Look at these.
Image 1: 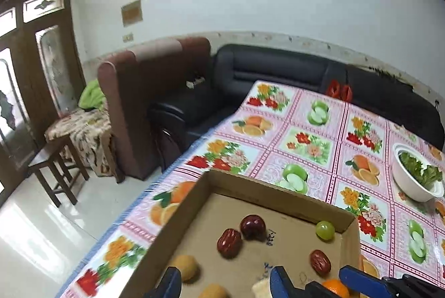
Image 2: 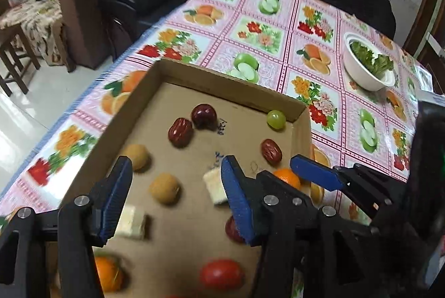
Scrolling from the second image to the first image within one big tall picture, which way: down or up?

up

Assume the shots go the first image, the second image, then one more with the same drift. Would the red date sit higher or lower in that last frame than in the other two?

higher

